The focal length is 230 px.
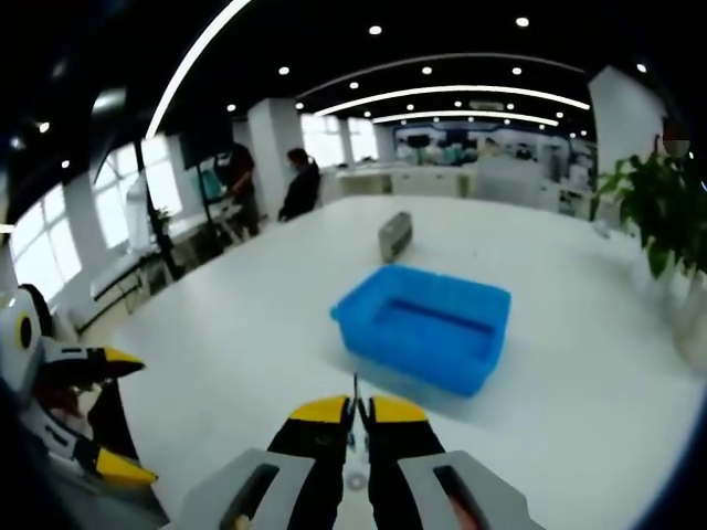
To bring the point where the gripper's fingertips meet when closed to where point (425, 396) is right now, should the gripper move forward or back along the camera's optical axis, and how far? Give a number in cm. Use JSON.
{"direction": "forward", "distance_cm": 6.8}

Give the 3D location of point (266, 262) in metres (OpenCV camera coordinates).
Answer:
(-0.218, -0.046, 0.538)

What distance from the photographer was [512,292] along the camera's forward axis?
0.307m

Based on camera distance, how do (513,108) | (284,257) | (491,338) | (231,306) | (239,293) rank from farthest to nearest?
(513,108)
(284,257)
(239,293)
(231,306)
(491,338)

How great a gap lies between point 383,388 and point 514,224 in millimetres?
623

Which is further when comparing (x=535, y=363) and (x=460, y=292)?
(x=460, y=292)

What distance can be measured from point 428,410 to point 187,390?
11.13 inches

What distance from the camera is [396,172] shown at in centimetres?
249.4

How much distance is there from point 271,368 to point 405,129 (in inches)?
248.67

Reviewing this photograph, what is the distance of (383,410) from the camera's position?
8.4 centimetres

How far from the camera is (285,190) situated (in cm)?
355.7

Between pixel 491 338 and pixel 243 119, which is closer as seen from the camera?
pixel 491 338

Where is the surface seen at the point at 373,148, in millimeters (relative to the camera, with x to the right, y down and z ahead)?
(451, -3494, 5439)

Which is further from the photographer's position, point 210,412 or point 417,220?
point 417,220

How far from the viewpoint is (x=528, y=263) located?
370 millimetres

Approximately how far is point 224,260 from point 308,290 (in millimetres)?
390

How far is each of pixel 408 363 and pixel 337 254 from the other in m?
0.342

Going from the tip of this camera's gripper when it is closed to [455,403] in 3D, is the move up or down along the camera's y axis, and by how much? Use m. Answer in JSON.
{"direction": "down", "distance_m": 0.051}

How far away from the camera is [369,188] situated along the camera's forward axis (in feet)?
11.018

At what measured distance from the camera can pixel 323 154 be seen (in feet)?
15.914

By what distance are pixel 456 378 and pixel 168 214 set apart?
3154mm

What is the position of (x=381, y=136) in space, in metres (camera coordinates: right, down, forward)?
(0.644, -3.754, 5.202)

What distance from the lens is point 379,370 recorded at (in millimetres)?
231

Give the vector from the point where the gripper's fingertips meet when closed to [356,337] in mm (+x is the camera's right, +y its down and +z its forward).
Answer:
(-5, -4, 111)

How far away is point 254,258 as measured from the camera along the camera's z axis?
57.4cm

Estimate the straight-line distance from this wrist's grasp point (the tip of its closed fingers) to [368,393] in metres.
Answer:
0.094

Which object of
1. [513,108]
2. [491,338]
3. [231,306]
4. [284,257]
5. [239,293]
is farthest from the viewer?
[513,108]
